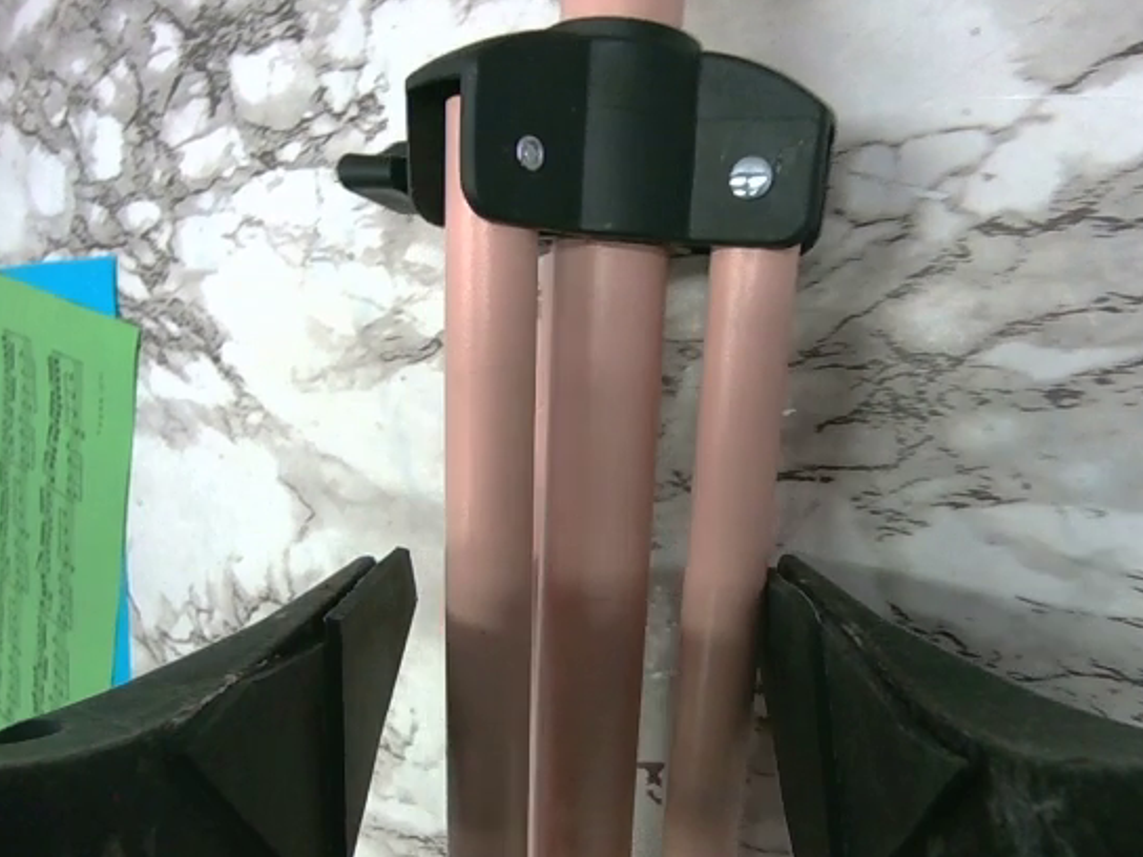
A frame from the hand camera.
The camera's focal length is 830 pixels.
Question: What is the distance between the camera and the black collar (cm)?
Answer: 10.8 centimetres

Question: the black collar, width
Measure in cm.
Answer: 2.8 centimetres

Question: Let me know the length of the black collar. Measure in cm.
Answer: 6.0 centimetres

